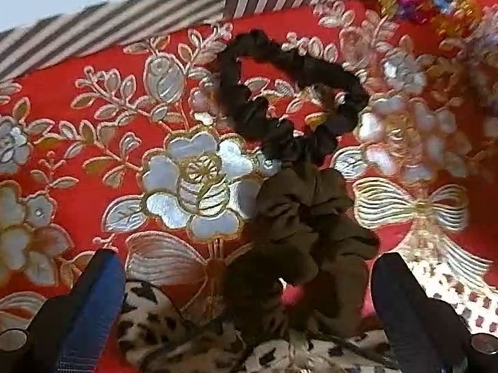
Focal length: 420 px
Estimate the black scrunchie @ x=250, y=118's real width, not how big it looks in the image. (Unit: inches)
2.6 in.
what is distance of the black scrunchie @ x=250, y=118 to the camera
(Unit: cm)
18.4 cm.
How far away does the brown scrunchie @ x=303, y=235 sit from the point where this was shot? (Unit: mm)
159 mm.
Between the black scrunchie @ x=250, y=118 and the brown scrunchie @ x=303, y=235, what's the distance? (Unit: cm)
5.7 cm.
